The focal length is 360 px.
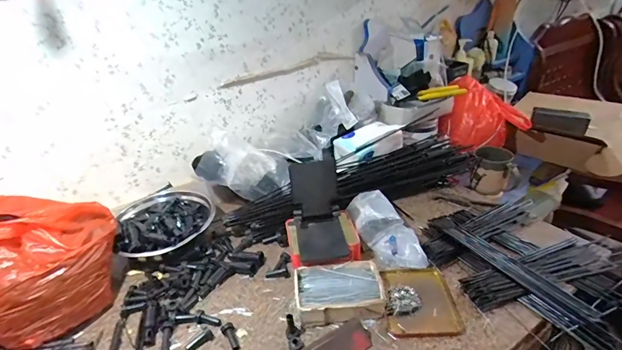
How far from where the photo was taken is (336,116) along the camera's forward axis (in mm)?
864

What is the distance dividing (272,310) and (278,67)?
1.869ft

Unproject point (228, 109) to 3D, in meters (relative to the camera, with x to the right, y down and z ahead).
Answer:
(-0.194, -0.154, 0.836)

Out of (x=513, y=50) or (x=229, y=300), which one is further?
(x=513, y=50)

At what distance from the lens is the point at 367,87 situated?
97.2 centimetres

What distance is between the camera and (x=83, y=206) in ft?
1.890

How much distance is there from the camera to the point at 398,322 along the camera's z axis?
1.671 ft

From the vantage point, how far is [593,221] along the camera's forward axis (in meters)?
1.329

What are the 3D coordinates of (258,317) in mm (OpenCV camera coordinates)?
(-80, 214, 538)

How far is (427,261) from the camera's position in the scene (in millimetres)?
599

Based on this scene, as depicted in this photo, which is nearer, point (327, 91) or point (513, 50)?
point (327, 91)

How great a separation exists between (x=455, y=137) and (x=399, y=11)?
38.0 centimetres

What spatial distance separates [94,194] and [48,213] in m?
0.198

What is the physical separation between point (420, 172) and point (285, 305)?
0.447 meters

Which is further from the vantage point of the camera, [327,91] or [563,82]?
[563,82]

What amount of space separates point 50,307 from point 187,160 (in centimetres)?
39.1

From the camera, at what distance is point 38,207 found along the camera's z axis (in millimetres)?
532

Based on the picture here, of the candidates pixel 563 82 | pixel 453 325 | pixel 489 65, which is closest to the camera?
pixel 453 325

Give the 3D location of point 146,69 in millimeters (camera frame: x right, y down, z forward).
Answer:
(-324, -208, 703)

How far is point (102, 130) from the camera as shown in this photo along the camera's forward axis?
69.4 cm

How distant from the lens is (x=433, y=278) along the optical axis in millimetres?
581

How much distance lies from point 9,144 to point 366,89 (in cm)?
78.6

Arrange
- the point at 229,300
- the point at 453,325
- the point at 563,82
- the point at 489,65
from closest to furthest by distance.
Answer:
the point at 453,325 → the point at 229,300 → the point at 489,65 → the point at 563,82
